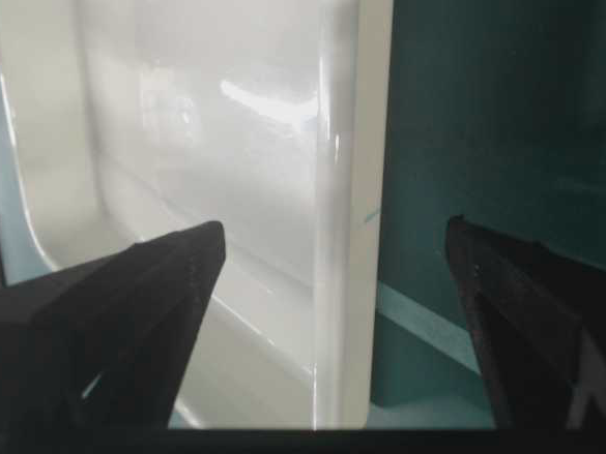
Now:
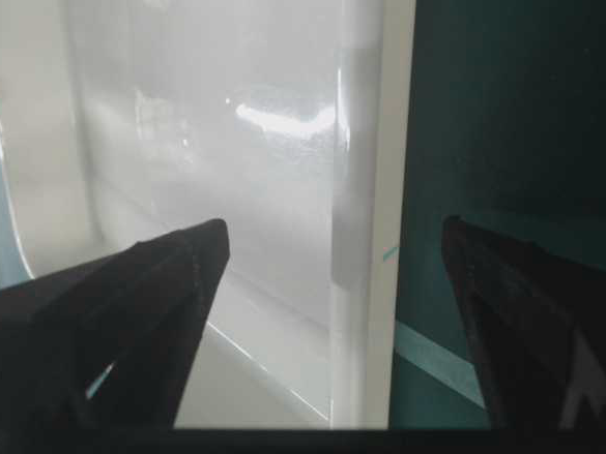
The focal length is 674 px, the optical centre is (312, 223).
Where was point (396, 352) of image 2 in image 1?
[377, 311]
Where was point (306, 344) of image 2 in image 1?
[296, 309]
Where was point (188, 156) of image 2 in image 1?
[188, 136]
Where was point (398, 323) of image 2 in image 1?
[379, 283]
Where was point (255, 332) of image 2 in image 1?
[250, 299]
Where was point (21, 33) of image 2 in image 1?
[30, 20]
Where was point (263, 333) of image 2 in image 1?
[258, 299]
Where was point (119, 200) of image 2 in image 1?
[124, 177]
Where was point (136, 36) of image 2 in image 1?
[139, 24]
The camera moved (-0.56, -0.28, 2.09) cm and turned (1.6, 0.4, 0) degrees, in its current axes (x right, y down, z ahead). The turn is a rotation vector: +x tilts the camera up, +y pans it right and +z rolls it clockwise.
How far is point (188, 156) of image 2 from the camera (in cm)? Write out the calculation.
Same point in image 1: (188, 136)
Lens distortion: small
Corrected for the turn = (188, 136) rotated by (-1.6, -0.4, 0) degrees = (184, 155)
Parallax in x = 184 - 188 = -4 px, too small to triangulate
Depth ≈ 26.8 cm
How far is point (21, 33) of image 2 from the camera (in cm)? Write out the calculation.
Same point in image 1: (30, 20)
Lens distortion: small
Corrected for the turn = (30, 20) rotated by (-1.6, -0.4, 0) degrees = (27, 40)
Parallax in y = 40 - 33 = 7 px, too small to triangulate
Depth ≈ 32.5 cm
